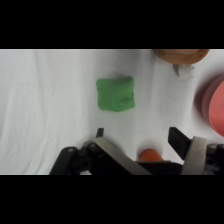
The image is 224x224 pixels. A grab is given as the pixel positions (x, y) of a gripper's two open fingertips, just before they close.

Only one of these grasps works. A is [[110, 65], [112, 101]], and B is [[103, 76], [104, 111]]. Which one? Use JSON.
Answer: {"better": "B", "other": "finger_hits_object"}

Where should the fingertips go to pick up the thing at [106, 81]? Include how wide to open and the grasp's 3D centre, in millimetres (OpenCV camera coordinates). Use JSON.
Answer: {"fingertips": [[110, 76], [110, 111]], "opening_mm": 90, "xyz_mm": [-6, -48, 315]}

